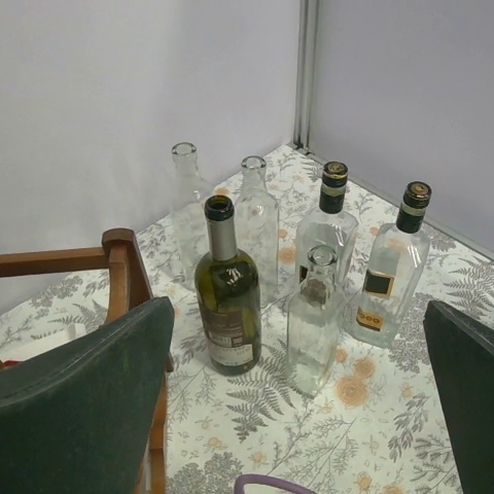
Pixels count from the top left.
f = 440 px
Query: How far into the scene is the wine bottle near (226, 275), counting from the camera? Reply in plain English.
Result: 482 mm or so.
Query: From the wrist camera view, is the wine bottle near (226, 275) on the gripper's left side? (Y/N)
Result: Y
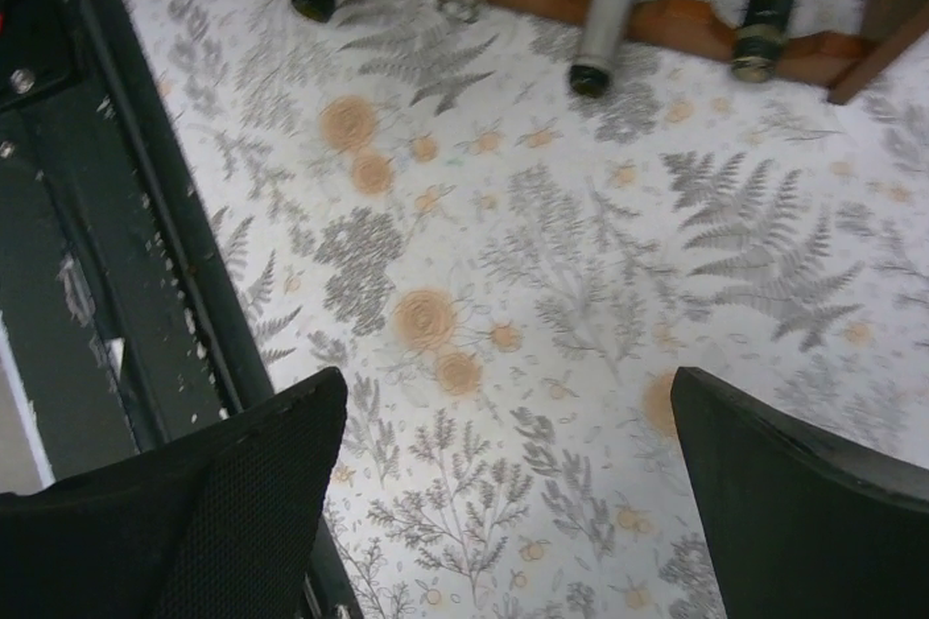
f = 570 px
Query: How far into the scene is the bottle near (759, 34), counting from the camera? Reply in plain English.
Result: 340 mm or so.
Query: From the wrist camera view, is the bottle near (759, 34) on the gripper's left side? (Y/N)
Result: N
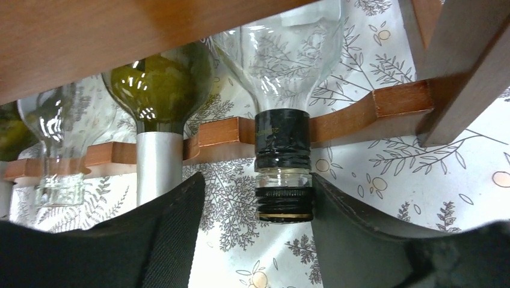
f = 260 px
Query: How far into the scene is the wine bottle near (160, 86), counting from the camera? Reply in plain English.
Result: 159 mm or so.
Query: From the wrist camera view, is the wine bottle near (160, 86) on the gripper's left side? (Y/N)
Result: Y
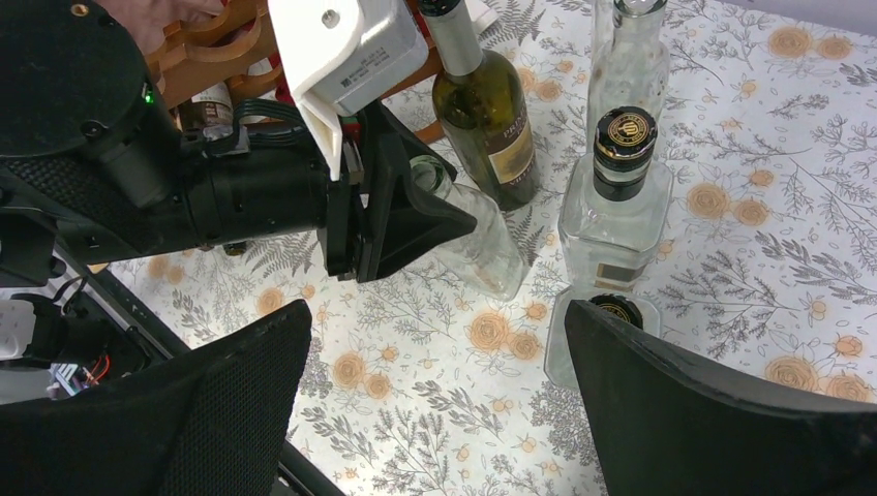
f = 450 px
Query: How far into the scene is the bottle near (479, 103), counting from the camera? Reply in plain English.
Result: 338 mm or so.
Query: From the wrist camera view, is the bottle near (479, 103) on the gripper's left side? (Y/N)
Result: N
